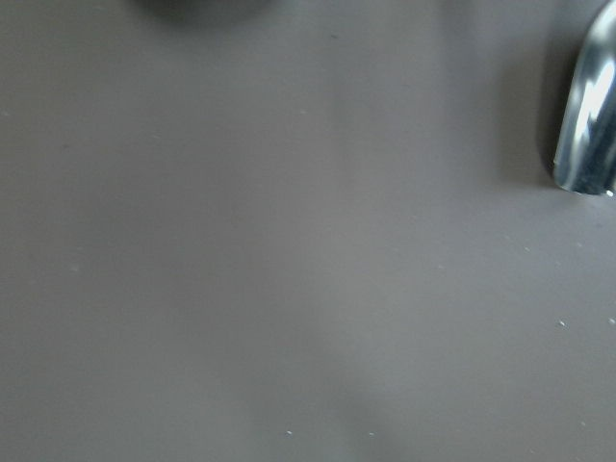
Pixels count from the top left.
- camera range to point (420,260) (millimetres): 336
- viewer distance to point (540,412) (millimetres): 357
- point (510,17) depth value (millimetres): 314
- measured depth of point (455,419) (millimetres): 354
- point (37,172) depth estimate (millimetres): 315
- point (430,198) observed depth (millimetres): 331
